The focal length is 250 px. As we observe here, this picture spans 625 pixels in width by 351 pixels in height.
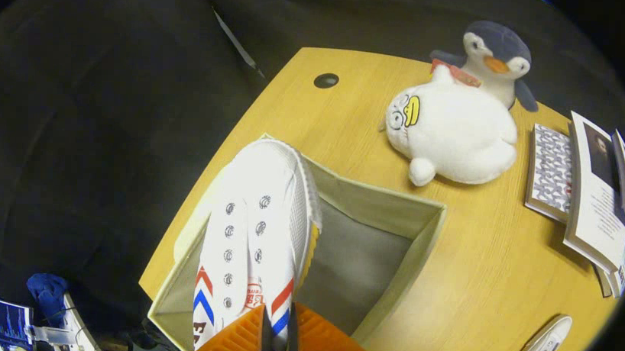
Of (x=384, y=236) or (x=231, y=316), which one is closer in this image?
(x=231, y=316)

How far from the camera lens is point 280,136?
49.4cm

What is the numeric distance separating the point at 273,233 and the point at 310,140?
35.1 centimetres

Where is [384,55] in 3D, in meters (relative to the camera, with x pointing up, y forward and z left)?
(0.348, 0.543, -0.188)

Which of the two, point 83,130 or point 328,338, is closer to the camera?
point 328,338

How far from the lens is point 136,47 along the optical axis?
1.777ft

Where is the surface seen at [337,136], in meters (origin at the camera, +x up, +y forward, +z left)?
(0.083, 0.452, -0.046)

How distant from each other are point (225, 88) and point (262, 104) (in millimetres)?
449

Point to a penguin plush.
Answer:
(497, 61)

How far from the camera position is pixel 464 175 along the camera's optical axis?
0.29 metres

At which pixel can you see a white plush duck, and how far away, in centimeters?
(448,132), 28.1 centimeters

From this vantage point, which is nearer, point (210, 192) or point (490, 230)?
point (490, 230)

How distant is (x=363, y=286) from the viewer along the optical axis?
0.30 meters

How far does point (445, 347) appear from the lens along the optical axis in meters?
0.22

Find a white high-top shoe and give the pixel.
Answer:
(251, 243)

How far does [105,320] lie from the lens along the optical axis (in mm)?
641

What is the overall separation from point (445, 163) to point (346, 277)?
8.67 inches

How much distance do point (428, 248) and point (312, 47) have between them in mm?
750

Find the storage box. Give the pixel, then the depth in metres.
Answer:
(394, 243), 0.322 metres

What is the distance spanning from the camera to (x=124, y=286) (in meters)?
0.72

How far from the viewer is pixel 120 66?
0.53 meters
